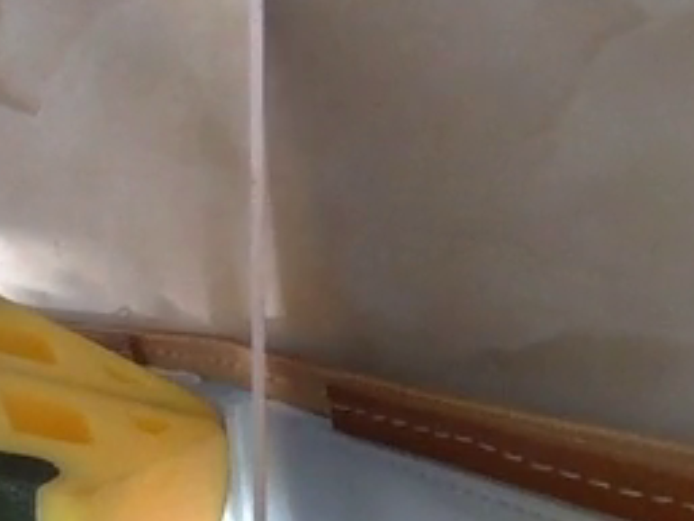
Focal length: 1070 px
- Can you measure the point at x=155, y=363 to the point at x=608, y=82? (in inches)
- 3.2 inches
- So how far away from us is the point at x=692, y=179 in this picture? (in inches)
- 3.6 inches
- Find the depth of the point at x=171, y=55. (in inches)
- 5.2 inches
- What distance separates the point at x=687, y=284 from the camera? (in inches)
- 3.8 inches
